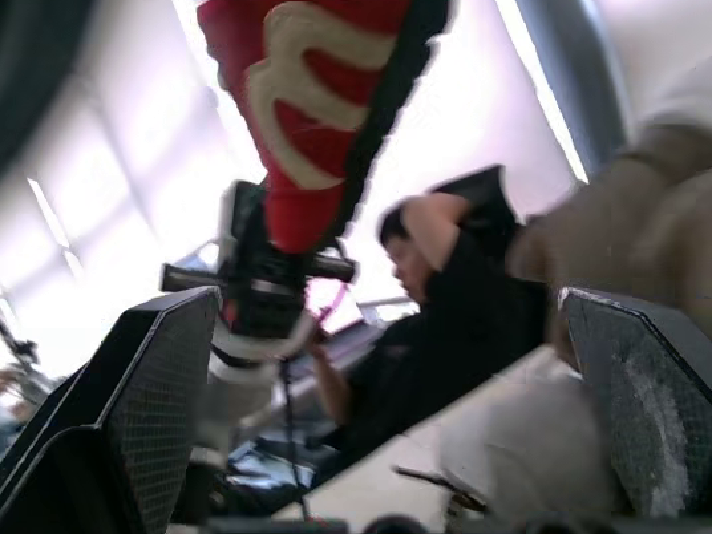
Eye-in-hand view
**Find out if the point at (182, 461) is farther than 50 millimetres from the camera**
Yes.

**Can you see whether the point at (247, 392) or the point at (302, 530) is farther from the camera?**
point at (247, 392)

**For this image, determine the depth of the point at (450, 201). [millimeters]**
1096

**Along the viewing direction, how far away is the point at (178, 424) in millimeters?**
81

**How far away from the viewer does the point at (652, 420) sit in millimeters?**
73

